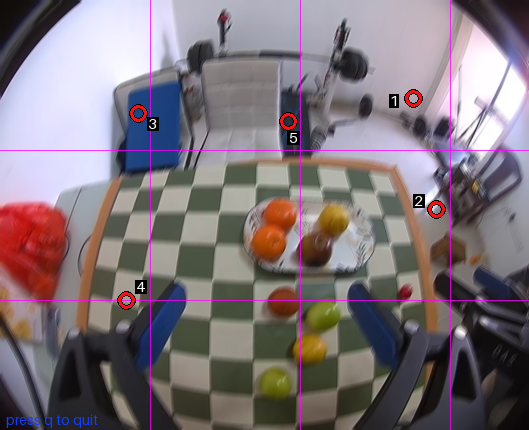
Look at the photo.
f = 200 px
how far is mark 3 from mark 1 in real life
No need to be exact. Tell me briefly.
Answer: Just about 3.0m.
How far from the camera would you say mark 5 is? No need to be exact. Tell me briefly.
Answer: 1.5m, roughly.
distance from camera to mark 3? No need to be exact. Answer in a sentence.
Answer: Mark 3 sits about 0.8m away.
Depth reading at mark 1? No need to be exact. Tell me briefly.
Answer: About 1.7m from the camera.
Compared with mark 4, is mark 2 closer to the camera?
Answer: no
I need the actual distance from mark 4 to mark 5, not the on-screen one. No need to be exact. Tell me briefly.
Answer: 1.6m or so.
